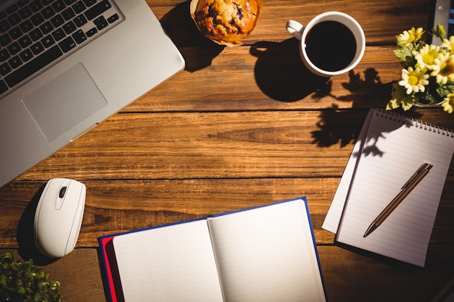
- the white coffee mug width (real): 91 mm
- required jaw opening for the silver pen: 10 mm
- the white coffee mug observed depth: 690 mm
